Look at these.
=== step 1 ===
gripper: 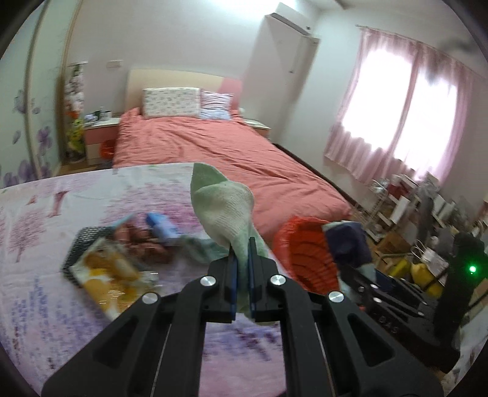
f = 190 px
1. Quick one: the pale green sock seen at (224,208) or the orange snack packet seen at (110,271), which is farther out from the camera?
orange snack packet
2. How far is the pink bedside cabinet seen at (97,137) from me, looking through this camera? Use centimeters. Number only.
140.9
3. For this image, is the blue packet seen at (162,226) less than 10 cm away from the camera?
no
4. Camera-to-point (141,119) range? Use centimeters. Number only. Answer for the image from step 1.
150.5
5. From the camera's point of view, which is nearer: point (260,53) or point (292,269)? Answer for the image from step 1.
point (292,269)
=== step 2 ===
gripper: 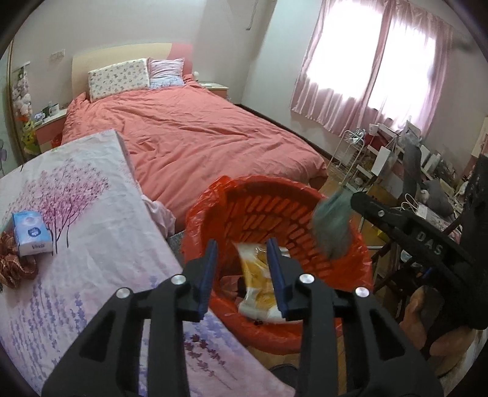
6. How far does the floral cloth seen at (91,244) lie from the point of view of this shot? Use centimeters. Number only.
15.5
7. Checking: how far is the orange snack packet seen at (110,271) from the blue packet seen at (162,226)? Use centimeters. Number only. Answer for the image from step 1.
11.1
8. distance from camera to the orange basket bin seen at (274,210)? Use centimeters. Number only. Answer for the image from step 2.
36.6
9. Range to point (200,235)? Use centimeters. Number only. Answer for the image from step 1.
33.2
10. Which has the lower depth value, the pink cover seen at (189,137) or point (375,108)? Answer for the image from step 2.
pink cover seen at (189,137)
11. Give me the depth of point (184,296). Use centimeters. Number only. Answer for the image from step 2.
7.2
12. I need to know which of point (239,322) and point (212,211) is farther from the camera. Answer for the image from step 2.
point (212,211)
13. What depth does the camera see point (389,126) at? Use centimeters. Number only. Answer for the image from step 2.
146.8
